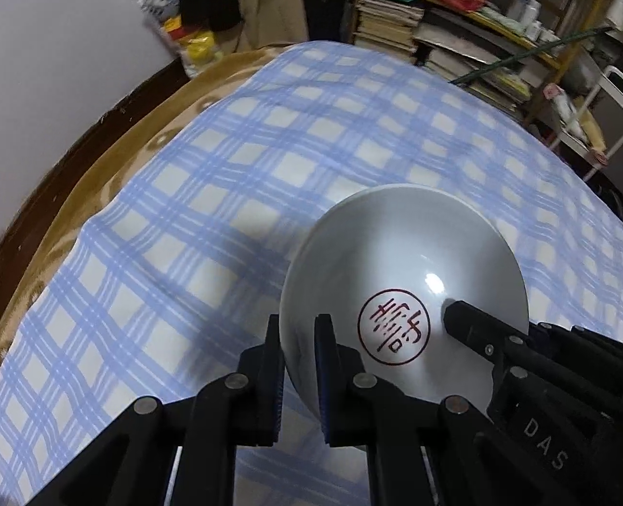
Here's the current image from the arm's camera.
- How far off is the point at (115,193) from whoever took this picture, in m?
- Approx. 0.242 metres.
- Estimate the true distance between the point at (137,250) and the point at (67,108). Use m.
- Approx. 0.846 metres.
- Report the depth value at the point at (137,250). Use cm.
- Approx. 21.0 centimetres.
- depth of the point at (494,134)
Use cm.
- Approx. 29.9 centimetres.
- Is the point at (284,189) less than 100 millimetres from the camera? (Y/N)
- N.
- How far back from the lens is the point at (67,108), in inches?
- Approx. 23.5 inches.
